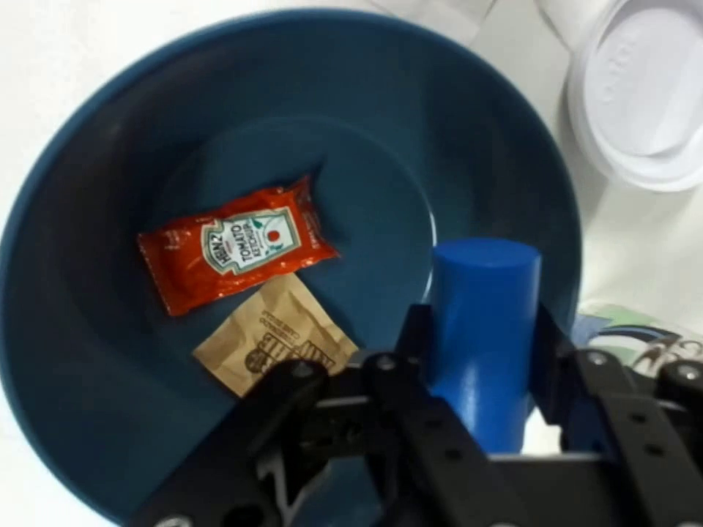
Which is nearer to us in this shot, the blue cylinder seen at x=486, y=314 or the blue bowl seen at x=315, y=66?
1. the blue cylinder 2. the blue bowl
1. the blue cylinder
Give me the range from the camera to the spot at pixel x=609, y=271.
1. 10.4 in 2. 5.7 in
1. 10.4 in
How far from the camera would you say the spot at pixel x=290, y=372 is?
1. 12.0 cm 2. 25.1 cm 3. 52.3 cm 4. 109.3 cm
1. 12.0 cm
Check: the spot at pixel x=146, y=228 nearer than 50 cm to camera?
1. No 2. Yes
2. Yes
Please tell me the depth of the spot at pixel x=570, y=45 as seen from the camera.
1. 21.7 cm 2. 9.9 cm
1. 21.7 cm
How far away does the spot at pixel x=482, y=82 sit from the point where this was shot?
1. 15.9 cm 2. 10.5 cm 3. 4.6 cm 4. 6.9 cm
1. 15.9 cm
